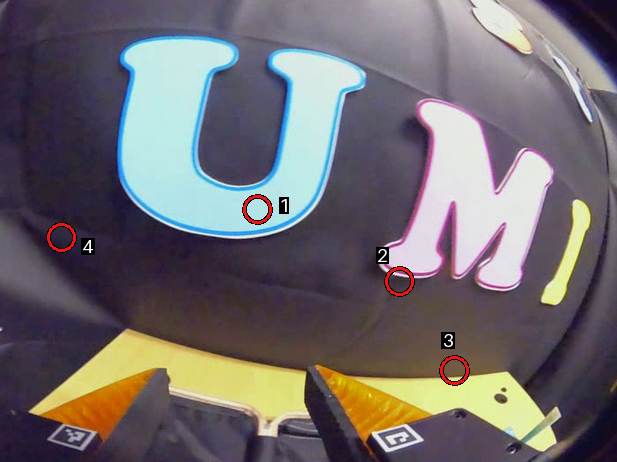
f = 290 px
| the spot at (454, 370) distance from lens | 581 millimeters. |
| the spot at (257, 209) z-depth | 362 millimeters. |
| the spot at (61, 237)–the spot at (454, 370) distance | 932 millimeters. |
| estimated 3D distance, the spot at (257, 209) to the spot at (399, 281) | 255 millimeters. |
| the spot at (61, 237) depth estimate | 366 millimeters. |
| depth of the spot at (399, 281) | 438 millimeters. |
